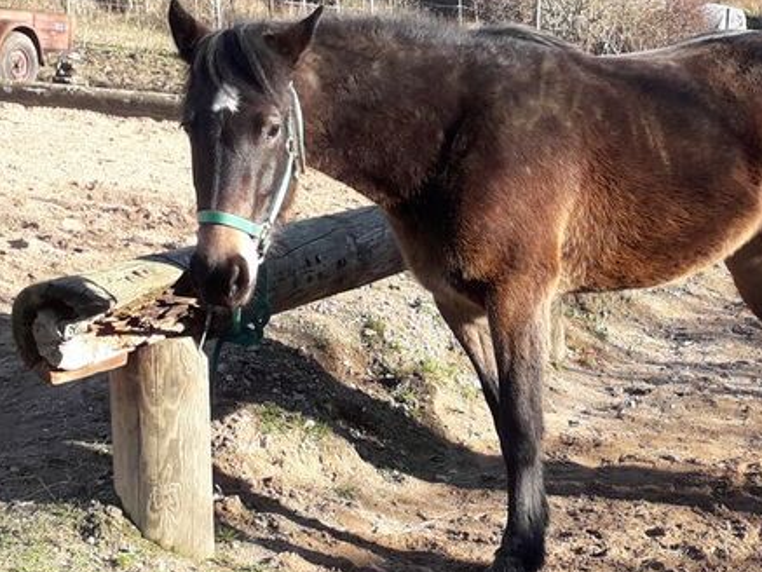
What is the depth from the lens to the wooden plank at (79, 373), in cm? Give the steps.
Edge pixels: (37, 374), (127, 362)
True size parallel to the image plane ≈ 28.1 cm
Size in the image = √((127 − 37)² + (374 − 362)²) = 91 px
Focal length ≈ 1120 px
Depth = focal length × true size / size in the image = 1120 × 28.1 / 91 = 345.8 cm
